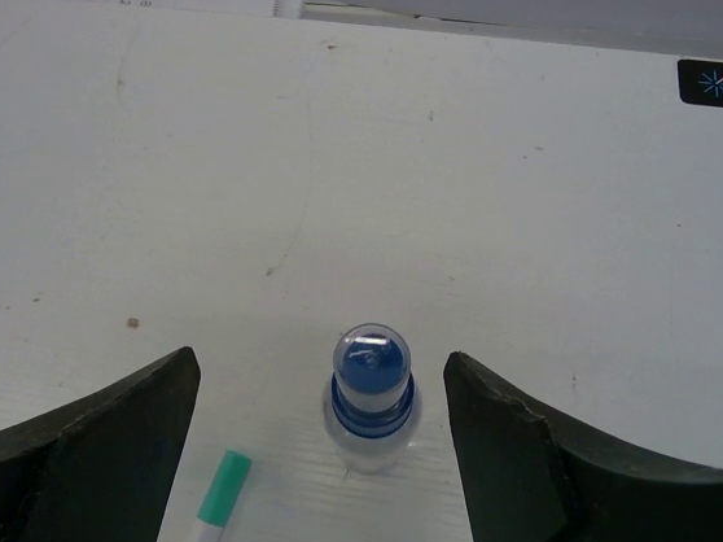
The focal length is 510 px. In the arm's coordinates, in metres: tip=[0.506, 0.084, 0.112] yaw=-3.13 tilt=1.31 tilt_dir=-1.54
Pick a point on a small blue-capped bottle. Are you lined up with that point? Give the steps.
Small blue-capped bottle: pixel (373, 398)
Spot straight below the gripper: (337, 426)
Gap right in the image ≈ 0.015 m
Gap up in the image ≈ -0.016 m (measured parallel to the ground, though from here the point appears above the landing spot)
Image right, in the arm's axes = (cos(yaw), sin(yaw)) = (cos(-3.13), sin(-3.13)) = (-1.000, -0.012)
Image up, in the arm's axes = (-sin(yaw), cos(yaw)) = (0.012, -1.000)
Move = gap right × image right + gap up × image up = 0.015 × (-1.000, -0.012) + (-0.016) × (0.012, -1.000) = (-0.015, 0.016) m
Goal = tip + move = (0.506, 0.084) + (-0.015, 0.016) = (0.491, 0.100) m
Length of the move = √((-0.015)² + 0.016²) = 0.022 m
Lined up (within 0.02 m)? 0.022 ≥ 0.02, so no
